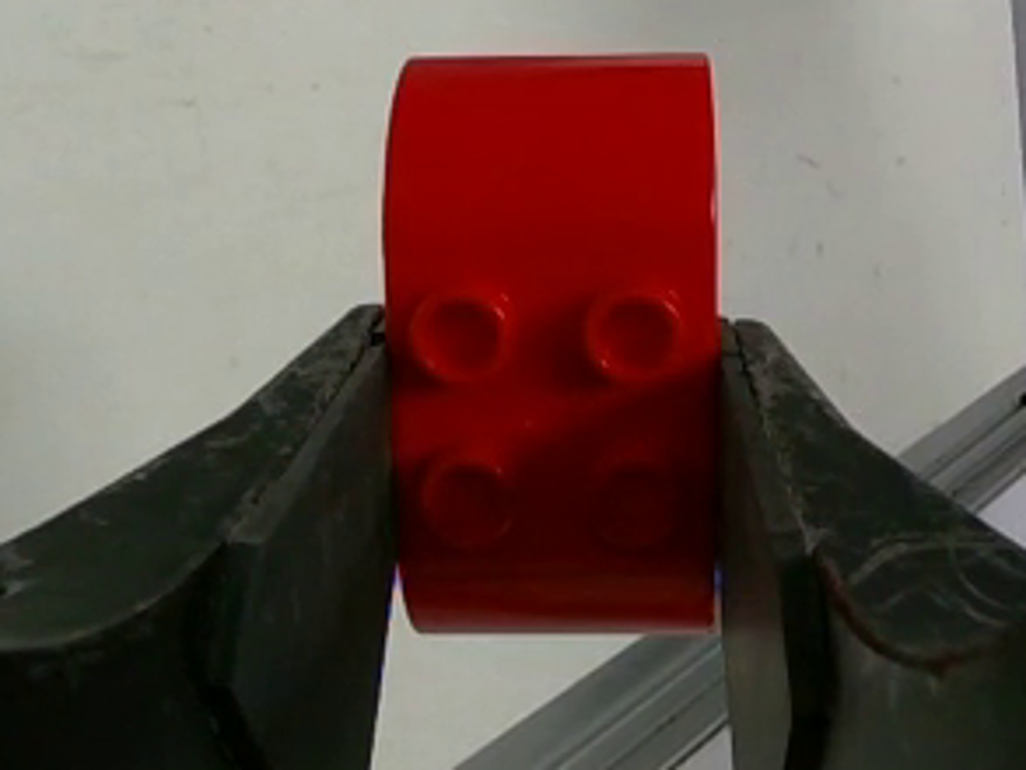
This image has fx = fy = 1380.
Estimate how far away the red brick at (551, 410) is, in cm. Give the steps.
Real size ≈ 5.9 cm
Edges: (551, 57), (551, 631)
Size in the image = 631 - 57 = 574 px
Distance from the camera = focal length * real size / size in the image = 1380 * 5.9 / 574 = 14.2 cm
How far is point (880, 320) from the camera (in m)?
0.609
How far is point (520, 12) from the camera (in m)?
0.417
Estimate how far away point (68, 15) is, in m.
0.297
